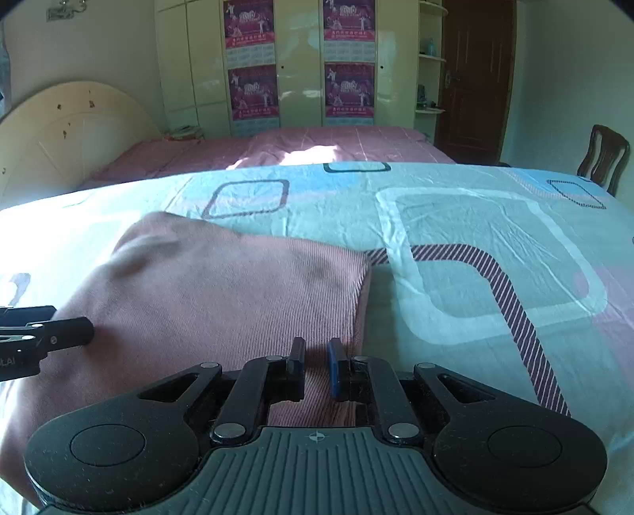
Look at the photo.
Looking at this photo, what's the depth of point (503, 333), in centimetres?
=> ~19.1 cm.
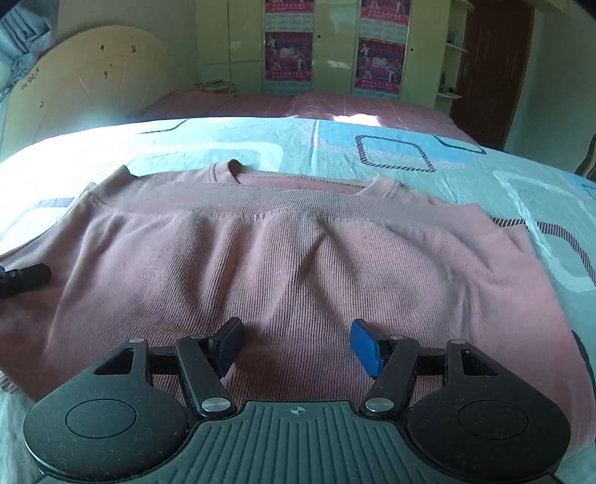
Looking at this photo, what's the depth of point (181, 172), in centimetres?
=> ~30.3 cm.
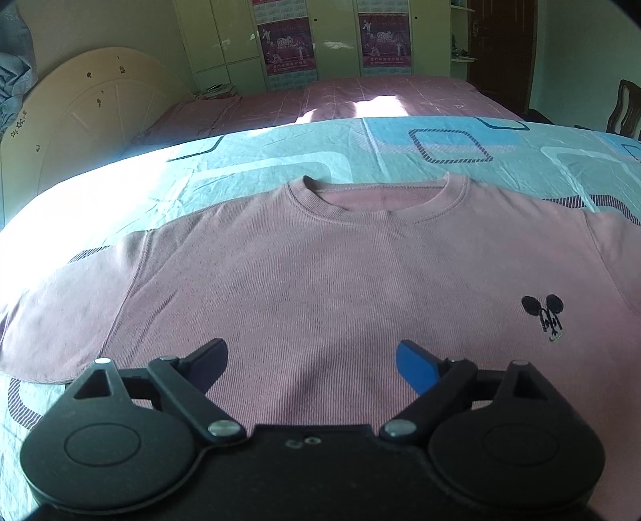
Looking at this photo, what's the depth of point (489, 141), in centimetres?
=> ~37.4 cm.
